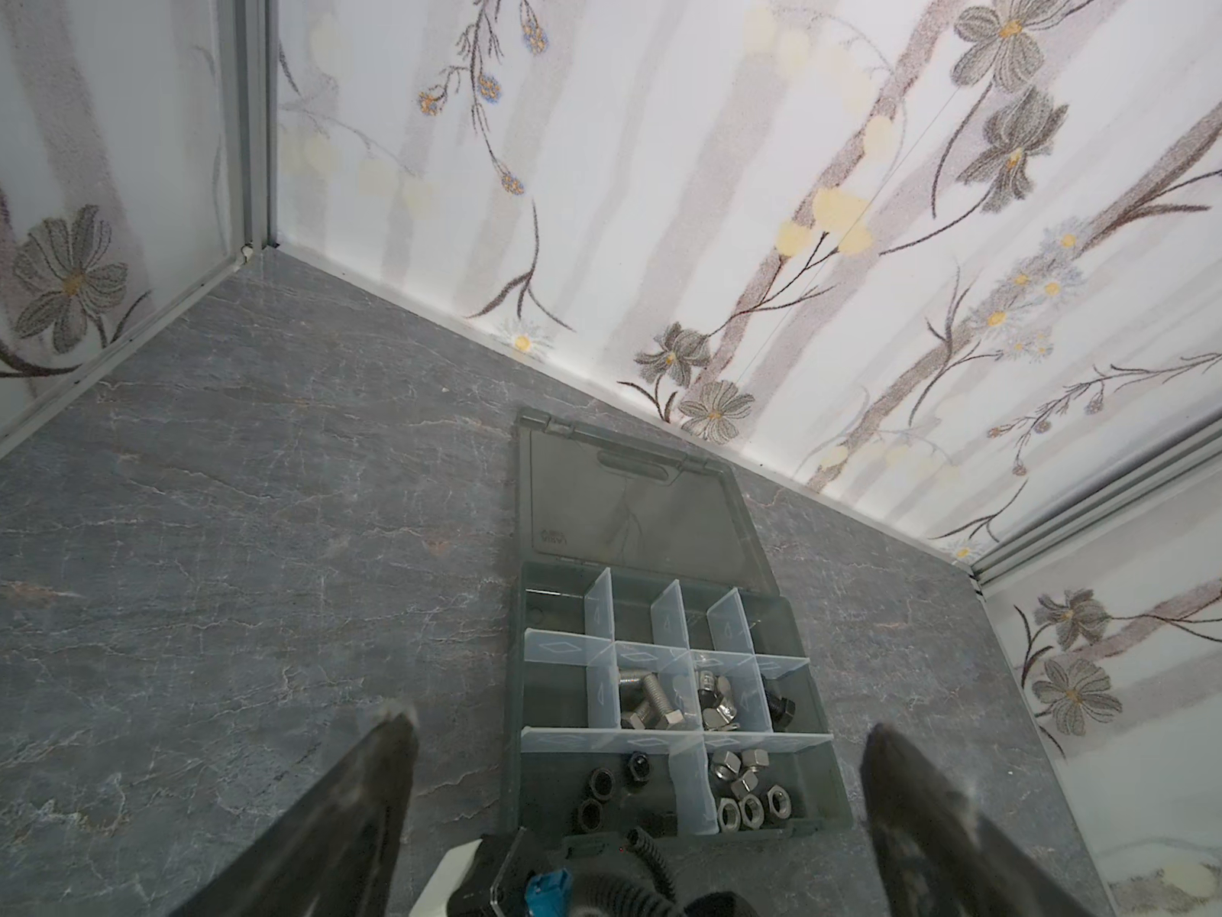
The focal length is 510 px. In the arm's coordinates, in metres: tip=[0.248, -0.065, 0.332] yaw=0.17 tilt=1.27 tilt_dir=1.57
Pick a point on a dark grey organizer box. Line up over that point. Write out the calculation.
Dark grey organizer box: pixel (512, 754)
Where the gripper would land: (369, 905)
Gap right in the picture ~ 0.061 m
Gap up in the picture ~ 0.072 m
Picture right, in the arm's axes = (cos(yaw), sin(yaw)) = (cos(0.17), sin(0.17)) = (0.986, 0.169)
Picture up, in the arm's axes = (-sin(yaw), cos(yaw)) = (-0.169, 0.986)
Move = gap right * picture right + gap up * picture up = 0.061 * (0.986, 0.169) + 0.072 * (-0.169, 0.986) = (0.048, 0.081) m
New position = tip + move = (0.248, -0.065) + (0.048, 0.081) = (0.296, 0.016) m
Distance to move = sqrt(0.048**2 + 0.081**2) = 0.094 m
Lined up before moving (within 0.02 m)? 0.094 >= 0.02, so no
